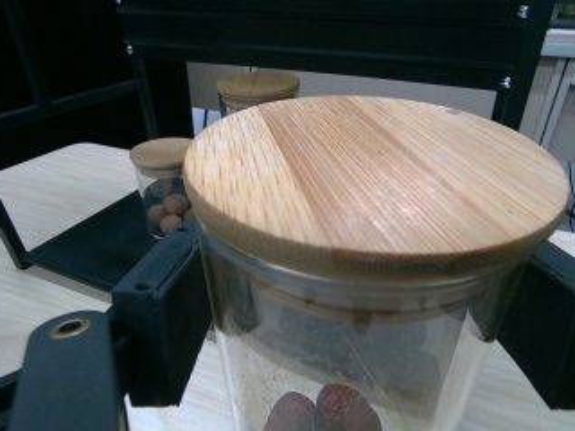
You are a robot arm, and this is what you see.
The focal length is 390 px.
Checking: how far is the round bamboo lid at column 374, row 180 from my camera right now (m)?
Approximately 0.055 meters
Tell me how much more distant the point at column 115, row 112 is than the point at column 169, row 189. In m, please.
Approximately 1.179 meters
Estimate how far from the lens the point at column 557, row 146 is. In m, please.
Approximately 1.368 meters
Please tell me the depth of the point at column 347, row 88 as seen from the camera. In m, please.
Approximately 1.638 meters
